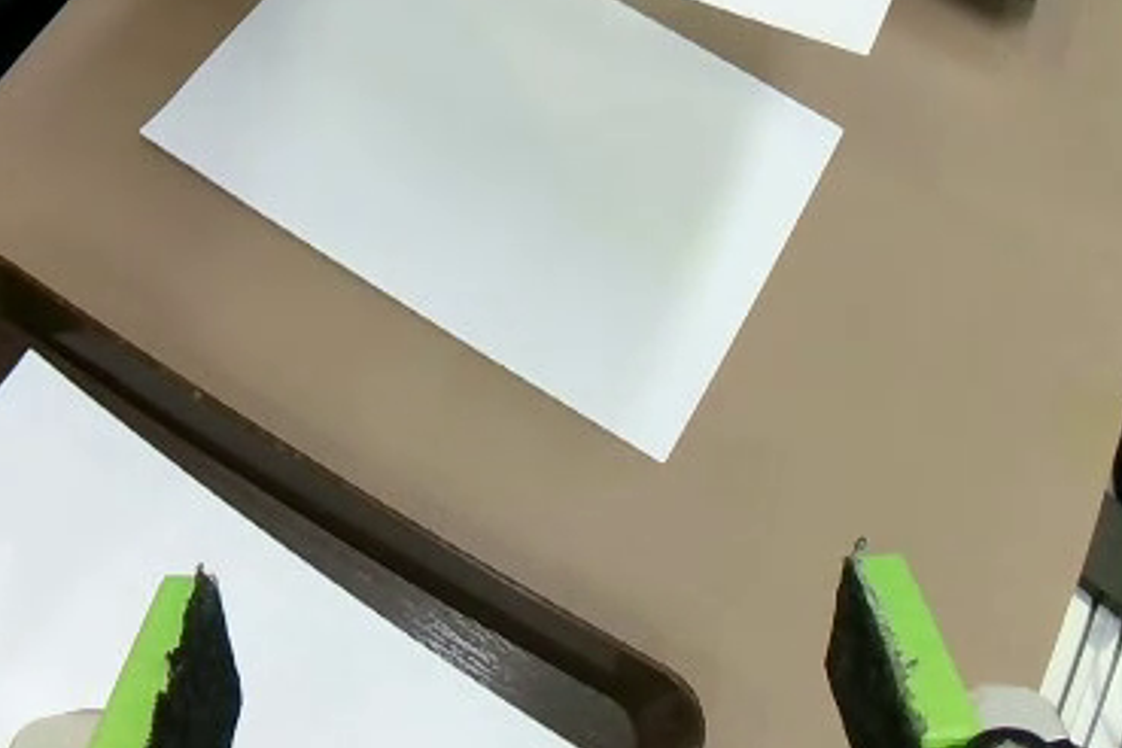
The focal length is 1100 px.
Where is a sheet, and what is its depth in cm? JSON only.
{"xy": [509, 150], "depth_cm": 53.7}
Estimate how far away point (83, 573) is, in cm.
42.7
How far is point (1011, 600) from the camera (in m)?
0.469
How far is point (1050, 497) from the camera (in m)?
0.492
